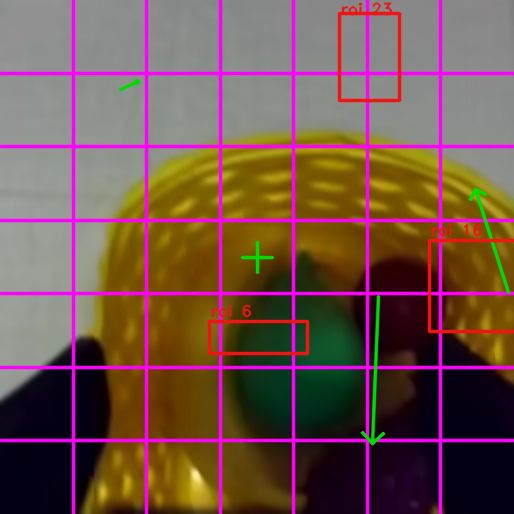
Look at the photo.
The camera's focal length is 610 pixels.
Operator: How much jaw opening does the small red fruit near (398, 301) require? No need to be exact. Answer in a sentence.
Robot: I'd estimate 0.05 m.
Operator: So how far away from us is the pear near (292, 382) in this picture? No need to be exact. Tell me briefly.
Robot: Somewhere near 0.27 m.
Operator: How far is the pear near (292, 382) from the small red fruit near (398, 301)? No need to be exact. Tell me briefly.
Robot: roughly 0.06 m
